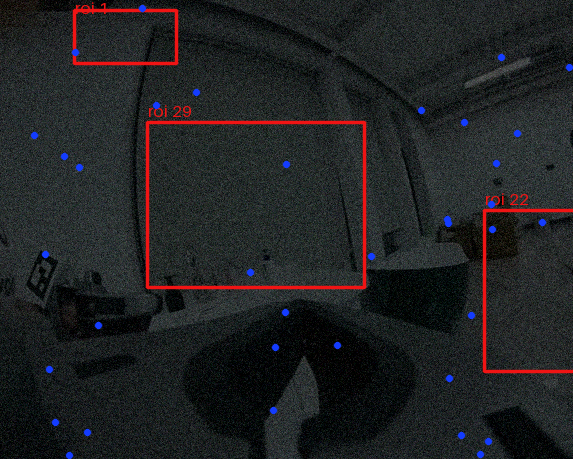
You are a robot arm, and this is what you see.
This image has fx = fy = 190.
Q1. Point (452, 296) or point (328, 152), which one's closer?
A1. point (452, 296)

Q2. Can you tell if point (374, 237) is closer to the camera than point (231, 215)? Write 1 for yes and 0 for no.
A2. 0

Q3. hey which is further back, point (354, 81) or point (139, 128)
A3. point (354, 81)

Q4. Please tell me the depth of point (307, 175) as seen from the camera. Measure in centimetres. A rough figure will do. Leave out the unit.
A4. 146

